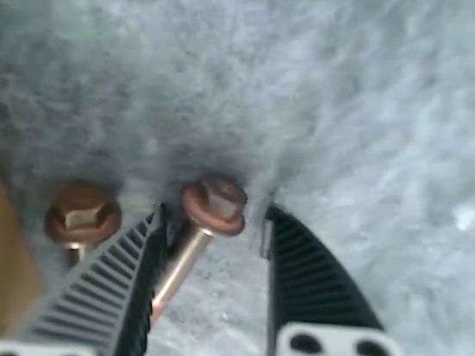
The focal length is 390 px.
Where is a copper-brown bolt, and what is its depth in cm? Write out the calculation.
Location: (83, 217)
Endpoints: (53, 239), (109, 193)
Size in the image = √((109 − 53)² + (239 − 193)²) = 72 px
Physical size ≈ 2.1 cm
Distance = focal length × physical size ÷ size in the image = 390 × 2.1 ÷ 72 = 11.4 cm
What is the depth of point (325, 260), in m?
0.099
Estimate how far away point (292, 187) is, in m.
0.127
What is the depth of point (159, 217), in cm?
11.8
